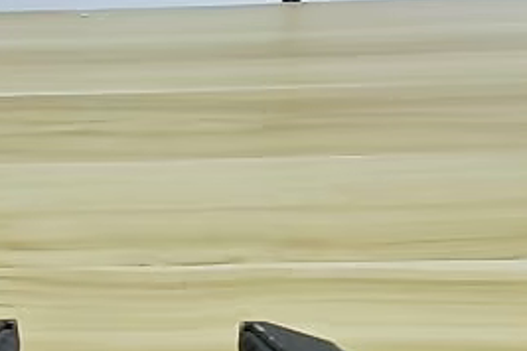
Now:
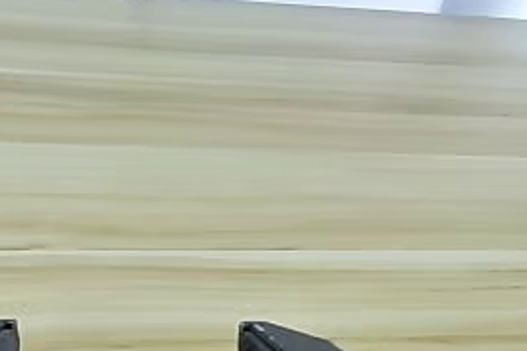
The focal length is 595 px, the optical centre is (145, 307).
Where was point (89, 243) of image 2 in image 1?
[288, 256]
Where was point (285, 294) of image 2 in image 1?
[513, 307]
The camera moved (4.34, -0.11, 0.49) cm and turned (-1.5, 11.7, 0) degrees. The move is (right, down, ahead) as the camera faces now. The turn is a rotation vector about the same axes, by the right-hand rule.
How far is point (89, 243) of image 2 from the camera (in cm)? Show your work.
Match in image 1: (288, 256)
Lens distortion: small
With the camera's turn undone = (288, 256) rotated by (1.5, -11.7, 0) degrees = (164, 242)
Disparity in x = 164 - 89 = 75 px
Pixels from centre = 164 - 145 = 19 px
Depth = (focal length * move right - pixels from centre * move ahead) / disparity = (595 * 4.34 - 19 * 0.49) / 75 = (2582.3 - 9.31) / 75 = 2572.99 / 75 = 34.3 cm
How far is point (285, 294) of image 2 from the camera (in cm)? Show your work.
Match in image 1: (513, 307)
Lens distortion: small
With the camera's turn undone = (513, 307) rotated by (1.5, -11.7, 0) degrees = (362, 292)
Disparity in x = 362 - 285 = 77 px
Pixels from centre = 362 - 145 = 217 px
Depth = (focal length * move right - pixels from centre * move ahead) / disparity = (595 * 4.34 - 217 * 0.49) / 77 = (2582.3 - 106.33) / 77 = 2475.97 / 77 = 32.2 cm
